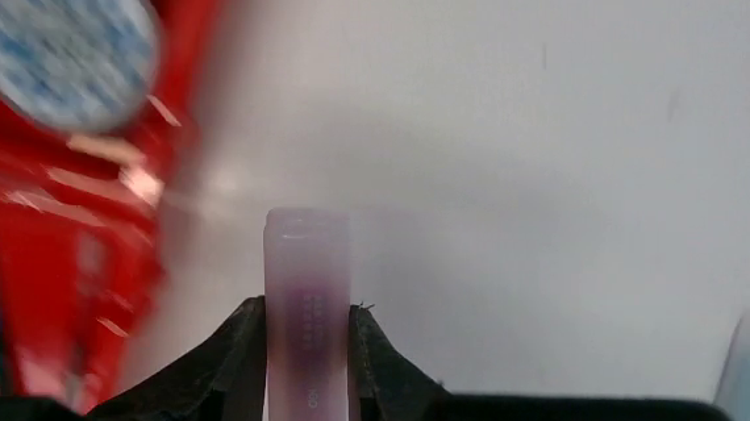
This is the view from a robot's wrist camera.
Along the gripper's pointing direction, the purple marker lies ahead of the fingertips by 0.4 inches.
